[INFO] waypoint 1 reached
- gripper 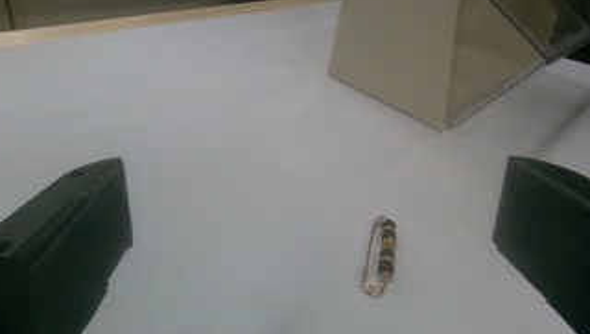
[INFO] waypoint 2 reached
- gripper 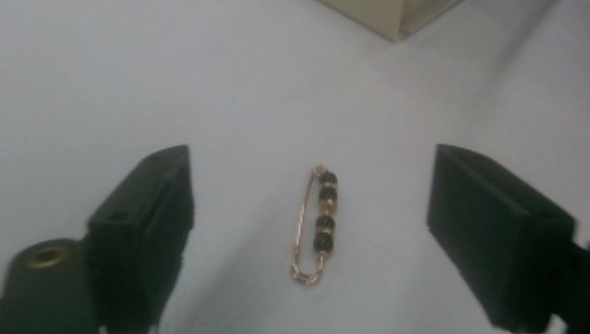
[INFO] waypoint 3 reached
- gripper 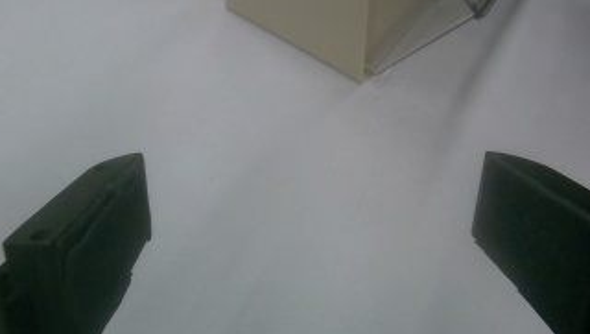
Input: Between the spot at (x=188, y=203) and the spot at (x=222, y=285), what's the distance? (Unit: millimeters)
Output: 47
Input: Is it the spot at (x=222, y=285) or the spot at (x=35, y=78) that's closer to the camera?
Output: spot at (x=222, y=285)
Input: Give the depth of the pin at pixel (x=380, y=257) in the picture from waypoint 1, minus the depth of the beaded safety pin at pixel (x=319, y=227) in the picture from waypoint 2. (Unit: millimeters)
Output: 48
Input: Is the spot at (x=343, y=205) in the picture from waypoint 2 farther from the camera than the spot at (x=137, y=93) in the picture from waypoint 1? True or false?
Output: false
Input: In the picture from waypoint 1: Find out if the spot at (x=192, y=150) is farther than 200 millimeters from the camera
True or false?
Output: true
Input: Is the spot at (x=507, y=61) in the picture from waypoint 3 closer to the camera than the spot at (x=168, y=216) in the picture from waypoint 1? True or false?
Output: false
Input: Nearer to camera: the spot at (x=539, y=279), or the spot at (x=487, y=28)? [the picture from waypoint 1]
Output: spot at (x=539, y=279)
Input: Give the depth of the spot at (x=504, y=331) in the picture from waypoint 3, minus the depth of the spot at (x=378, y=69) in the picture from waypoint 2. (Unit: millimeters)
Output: -41
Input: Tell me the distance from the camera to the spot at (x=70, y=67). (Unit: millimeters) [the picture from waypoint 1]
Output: 335
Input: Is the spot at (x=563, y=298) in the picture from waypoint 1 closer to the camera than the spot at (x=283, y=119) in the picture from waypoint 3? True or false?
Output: true
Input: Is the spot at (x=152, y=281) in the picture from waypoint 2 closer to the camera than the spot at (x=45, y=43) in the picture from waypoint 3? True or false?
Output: true
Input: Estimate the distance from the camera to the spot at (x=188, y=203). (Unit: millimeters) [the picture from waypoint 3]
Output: 214
